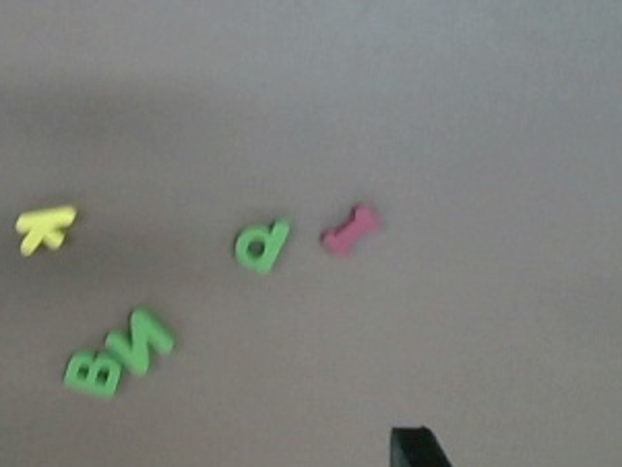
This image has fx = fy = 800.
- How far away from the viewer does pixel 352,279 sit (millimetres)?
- About 478 mm.
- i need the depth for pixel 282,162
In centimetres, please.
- About 45.6 cm.
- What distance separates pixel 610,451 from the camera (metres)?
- About 0.519 m.
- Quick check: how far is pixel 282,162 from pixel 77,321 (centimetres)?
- About 15.4 cm.
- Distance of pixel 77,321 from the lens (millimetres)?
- About 469 mm.
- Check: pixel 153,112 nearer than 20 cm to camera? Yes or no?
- No.
